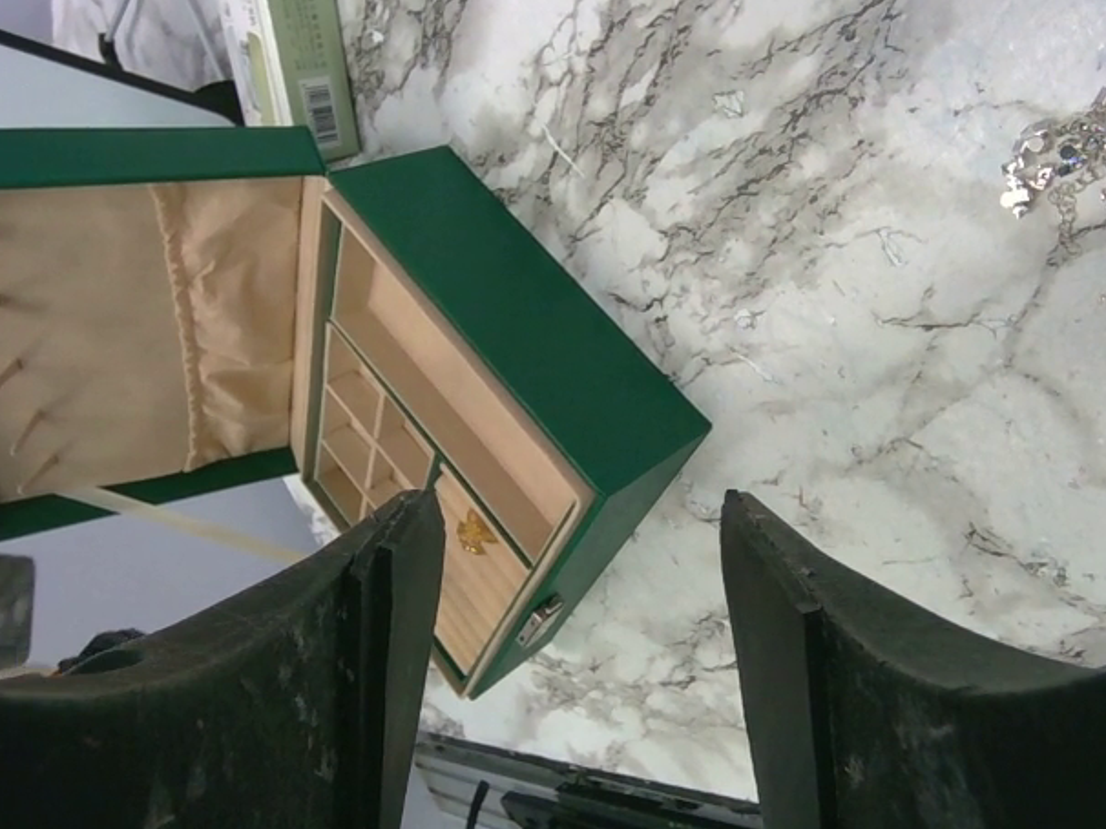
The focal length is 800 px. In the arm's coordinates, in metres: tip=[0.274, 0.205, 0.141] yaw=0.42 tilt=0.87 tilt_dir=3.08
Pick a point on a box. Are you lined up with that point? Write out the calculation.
Box: at (287, 41)
Where the gripper would land if lowered vertically: (911, 321)
Offset right in the image ≈ -0.288 m
Offset up in the image ≈ 0.063 m
Image right, in the arm's axes = (cos(yaw), sin(yaw)) = (cos(0.42), sin(0.42)) = (0.913, 0.408)
Image up, in the arm's axes = (-sin(yaw), cos(yaw)) = (-0.408, 0.913)
Move = offset right · image right + offset up · image up = -0.288 · (0.913, 0.408) + 0.063 · (-0.408, 0.913) = (-0.289, -0.060) m
New position = tip + move = (0.274, 0.205) + (-0.289, -0.060) = (-0.015, 0.145) m
Distance to move = √((-0.289)² + (-0.060)²) = 0.295 m
Lined up (within 0.02 m)? 0.295 ≥ 0.02, so no
